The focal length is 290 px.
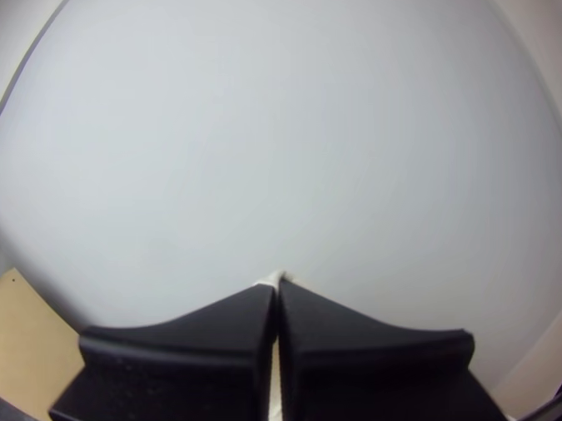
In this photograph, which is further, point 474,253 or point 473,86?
point 474,253

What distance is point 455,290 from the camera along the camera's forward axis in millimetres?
618

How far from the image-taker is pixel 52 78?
0.457 metres

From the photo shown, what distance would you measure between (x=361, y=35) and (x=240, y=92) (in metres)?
0.278

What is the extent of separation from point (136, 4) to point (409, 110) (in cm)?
62.9

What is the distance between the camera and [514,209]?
0.589 metres

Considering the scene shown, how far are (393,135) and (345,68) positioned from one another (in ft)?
0.535

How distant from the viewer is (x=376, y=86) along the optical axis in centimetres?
51.5

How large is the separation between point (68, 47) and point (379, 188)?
771 millimetres

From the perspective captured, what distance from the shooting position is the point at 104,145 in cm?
49.9

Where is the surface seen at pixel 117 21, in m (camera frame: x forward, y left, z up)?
(0.447, 0.351, 0.413)

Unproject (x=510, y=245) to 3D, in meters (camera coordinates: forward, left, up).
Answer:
(0.609, -0.643, -0.095)

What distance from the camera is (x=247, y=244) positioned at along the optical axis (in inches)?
21.93

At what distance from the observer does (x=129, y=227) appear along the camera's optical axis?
0.533 m

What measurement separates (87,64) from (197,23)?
10.26 inches

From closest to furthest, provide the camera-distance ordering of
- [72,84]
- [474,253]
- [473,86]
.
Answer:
[72,84], [473,86], [474,253]

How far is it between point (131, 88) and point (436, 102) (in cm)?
63.8

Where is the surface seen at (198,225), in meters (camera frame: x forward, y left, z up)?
(0.544, 0.160, -0.030)

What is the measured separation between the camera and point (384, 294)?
0.601 m

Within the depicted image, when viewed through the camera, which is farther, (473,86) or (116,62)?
(473,86)

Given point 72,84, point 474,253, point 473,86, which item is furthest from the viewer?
point 474,253

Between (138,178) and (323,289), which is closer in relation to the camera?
(138,178)

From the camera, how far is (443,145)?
21.45 inches
